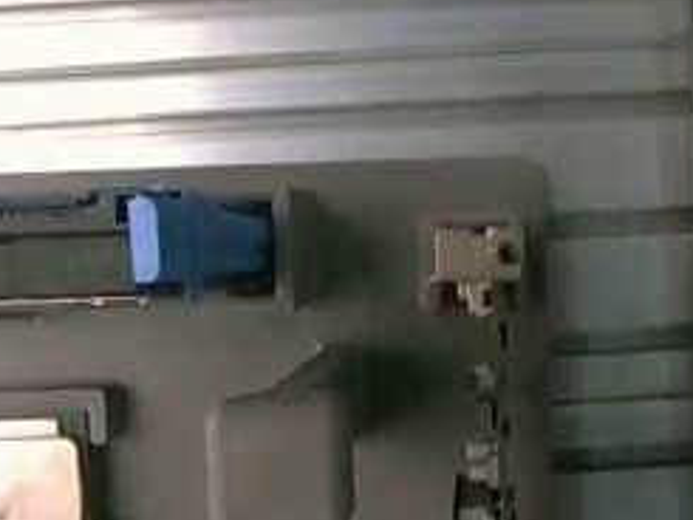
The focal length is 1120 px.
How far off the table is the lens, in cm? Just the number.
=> 37.7
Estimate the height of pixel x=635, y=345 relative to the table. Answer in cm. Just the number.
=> 0.0
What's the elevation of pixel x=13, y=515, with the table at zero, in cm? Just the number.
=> 2.2
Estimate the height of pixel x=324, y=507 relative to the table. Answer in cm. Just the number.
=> 14.5
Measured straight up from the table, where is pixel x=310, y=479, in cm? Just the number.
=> 14.6
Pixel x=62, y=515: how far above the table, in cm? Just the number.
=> 2.2
